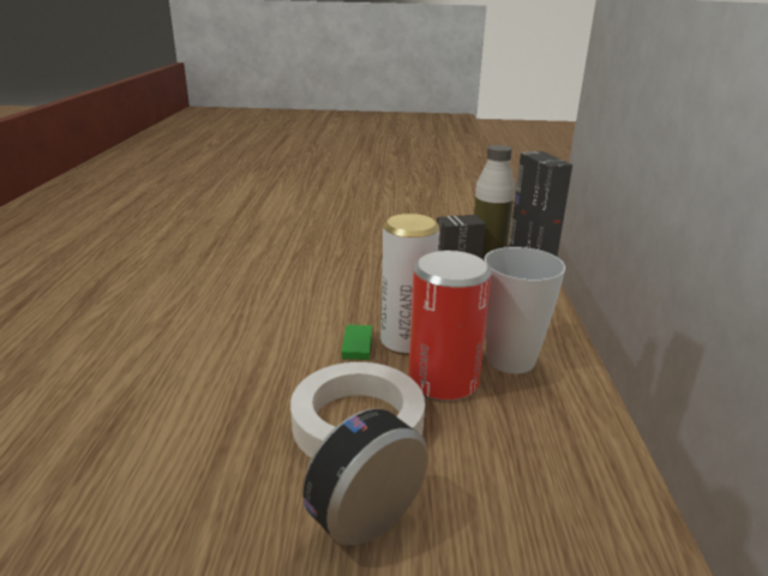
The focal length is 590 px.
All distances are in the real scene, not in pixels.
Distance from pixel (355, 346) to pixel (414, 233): 5.3 inches
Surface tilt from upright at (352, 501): 0°
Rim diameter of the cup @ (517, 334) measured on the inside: 2.8 inches
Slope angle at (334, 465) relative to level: 44°
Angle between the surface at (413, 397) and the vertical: 90°
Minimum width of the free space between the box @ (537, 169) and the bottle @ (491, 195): 0.3 inches
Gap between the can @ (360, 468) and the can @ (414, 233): 6.6 inches
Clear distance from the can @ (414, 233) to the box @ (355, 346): 0.4 inches
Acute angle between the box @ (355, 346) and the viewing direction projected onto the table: 2°
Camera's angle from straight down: 63°
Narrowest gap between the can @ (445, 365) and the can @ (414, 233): 0.6 inches
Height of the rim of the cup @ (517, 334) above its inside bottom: 4.1 inches
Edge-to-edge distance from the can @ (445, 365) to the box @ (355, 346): 1.8 inches
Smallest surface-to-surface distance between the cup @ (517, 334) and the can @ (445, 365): 0.5 inches
